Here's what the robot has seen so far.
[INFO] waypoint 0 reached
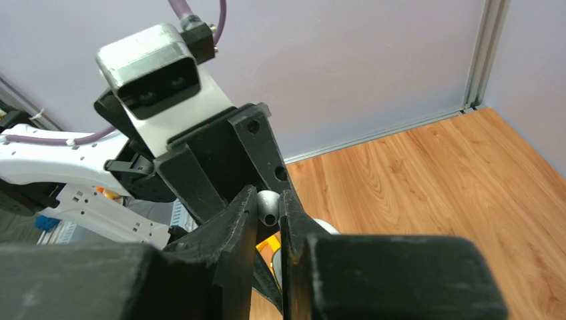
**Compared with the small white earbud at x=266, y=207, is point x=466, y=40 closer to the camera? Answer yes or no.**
no

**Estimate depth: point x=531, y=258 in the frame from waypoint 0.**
19.0 in

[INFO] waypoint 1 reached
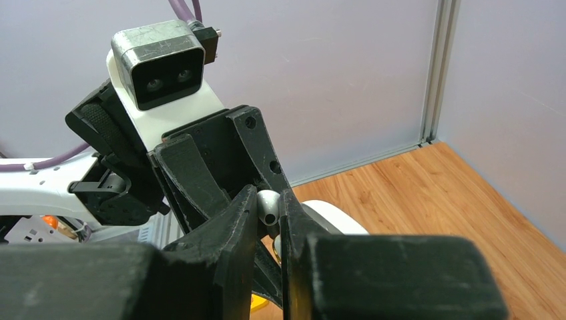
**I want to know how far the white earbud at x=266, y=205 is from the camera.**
5.8 in

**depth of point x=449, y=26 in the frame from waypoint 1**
24.6 in

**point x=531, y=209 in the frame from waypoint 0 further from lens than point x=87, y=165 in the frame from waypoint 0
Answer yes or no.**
yes

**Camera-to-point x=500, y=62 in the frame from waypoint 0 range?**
25.1 in

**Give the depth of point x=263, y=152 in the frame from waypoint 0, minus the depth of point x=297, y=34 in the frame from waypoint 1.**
-16.7 in

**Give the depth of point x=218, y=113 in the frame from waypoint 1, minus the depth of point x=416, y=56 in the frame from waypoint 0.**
-18.6 in

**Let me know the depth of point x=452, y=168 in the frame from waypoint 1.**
28.0 in

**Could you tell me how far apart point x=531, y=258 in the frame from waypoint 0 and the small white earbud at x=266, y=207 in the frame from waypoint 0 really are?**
22.4 in

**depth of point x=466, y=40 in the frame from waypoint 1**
23.6 in

